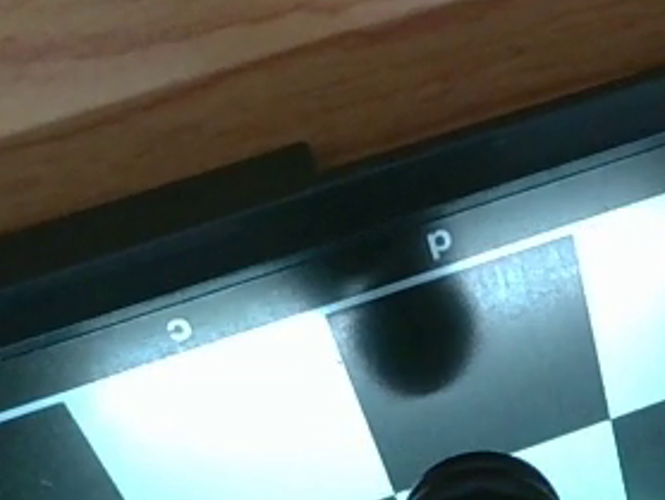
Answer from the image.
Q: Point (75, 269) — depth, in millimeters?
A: 108
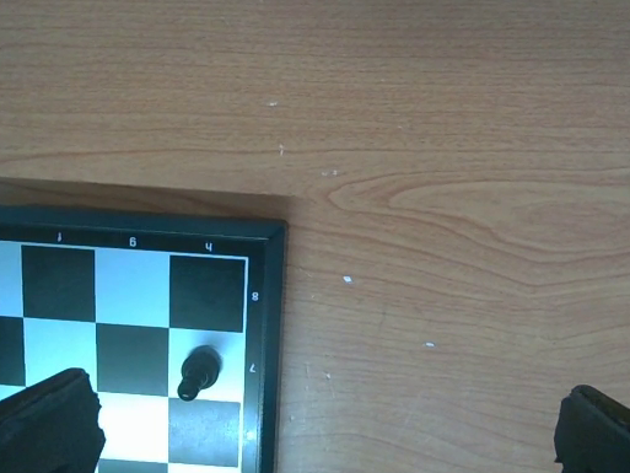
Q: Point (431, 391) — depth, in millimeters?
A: 221
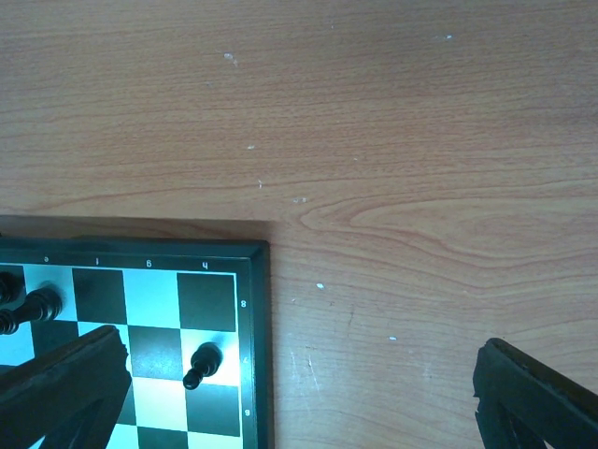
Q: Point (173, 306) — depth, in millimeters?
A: 196
